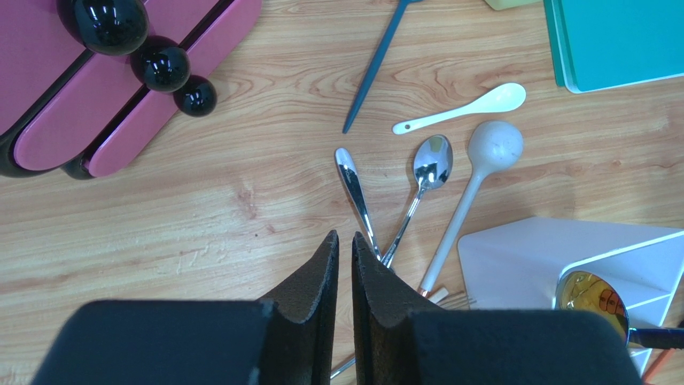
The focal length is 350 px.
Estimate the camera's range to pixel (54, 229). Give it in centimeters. 27.7 cm.
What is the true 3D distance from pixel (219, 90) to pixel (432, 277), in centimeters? 25.1 cm.
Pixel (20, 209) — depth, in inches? 10.7 in.
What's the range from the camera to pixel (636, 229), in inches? 9.0 in.
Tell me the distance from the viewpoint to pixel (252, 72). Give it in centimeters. 29.7 cm.
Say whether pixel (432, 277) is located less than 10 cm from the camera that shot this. Nope.
